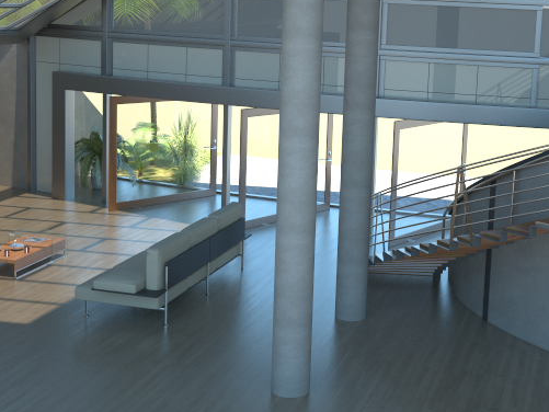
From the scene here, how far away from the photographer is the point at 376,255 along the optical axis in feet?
38.6

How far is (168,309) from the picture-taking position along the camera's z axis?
39.6ft

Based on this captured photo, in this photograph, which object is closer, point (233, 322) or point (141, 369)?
point (141, 369)

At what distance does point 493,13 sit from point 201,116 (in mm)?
5973

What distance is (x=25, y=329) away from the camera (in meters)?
11.3

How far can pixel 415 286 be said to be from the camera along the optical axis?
516 inches

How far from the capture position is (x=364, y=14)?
35.8ft

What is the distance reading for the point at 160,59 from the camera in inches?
652

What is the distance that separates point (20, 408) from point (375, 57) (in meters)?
5.26

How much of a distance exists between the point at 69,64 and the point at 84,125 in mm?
2658

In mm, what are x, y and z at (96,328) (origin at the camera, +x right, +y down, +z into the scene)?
(-1992, 1368, 11403)

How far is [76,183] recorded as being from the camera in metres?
19.2

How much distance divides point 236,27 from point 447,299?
19.6ft

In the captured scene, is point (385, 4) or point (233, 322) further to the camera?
point (385, 4)

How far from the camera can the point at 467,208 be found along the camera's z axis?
32.4ft

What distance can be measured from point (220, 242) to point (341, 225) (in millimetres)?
1977

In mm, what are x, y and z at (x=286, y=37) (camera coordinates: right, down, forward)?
(109, -1547, 8882)

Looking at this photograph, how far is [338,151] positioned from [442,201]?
7.84 metres

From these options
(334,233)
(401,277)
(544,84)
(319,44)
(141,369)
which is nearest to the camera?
(319,44)

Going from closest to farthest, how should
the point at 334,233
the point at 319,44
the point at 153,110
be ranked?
the point at 319,44 → the point at 334,233 → the point at 153,110

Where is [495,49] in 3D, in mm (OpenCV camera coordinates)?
(3365, -2370, 14448)

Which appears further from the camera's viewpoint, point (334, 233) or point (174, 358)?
point (334, 233)

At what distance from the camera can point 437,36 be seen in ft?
48.1
